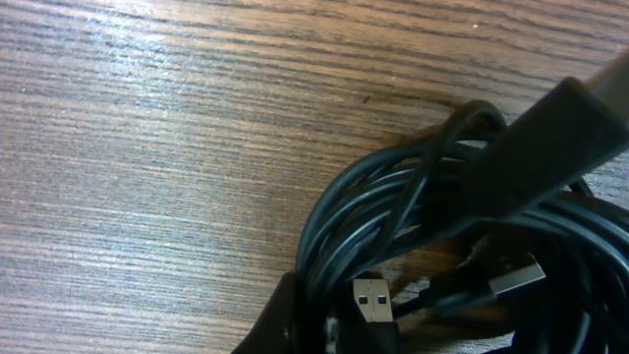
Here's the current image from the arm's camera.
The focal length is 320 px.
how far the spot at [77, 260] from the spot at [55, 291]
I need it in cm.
about 1.5 centimeters
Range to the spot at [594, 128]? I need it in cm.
about 4.7 centimeters
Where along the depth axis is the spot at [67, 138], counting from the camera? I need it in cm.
about 9.0 centimeters
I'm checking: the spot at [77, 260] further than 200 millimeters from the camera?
no
